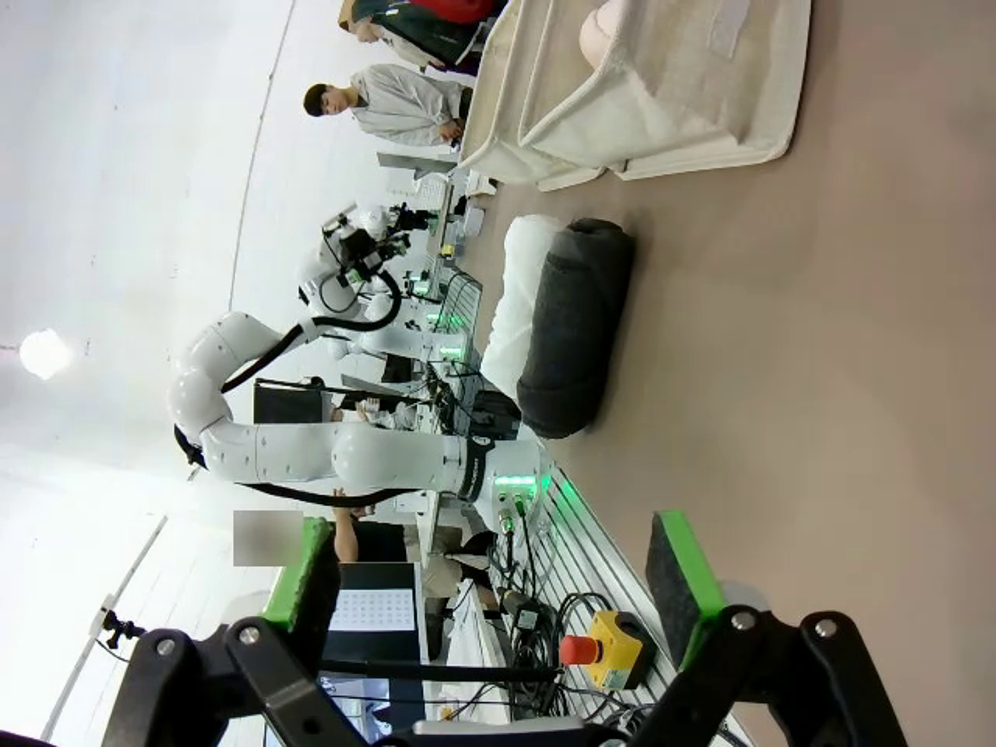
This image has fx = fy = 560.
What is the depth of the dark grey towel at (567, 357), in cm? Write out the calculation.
Physical span ≈ 21.1 cm
Edge pixels: (550, 438), (598, 220)
Span in the image = √((598 - 550)² + (438 - 220)²) = 223 px
Distance = focal length × physical span / span in the image = 560 × 21.1 / 223 = 53.0 cm
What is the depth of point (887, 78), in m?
0.220
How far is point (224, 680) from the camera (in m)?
0.087
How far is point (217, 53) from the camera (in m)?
3.465
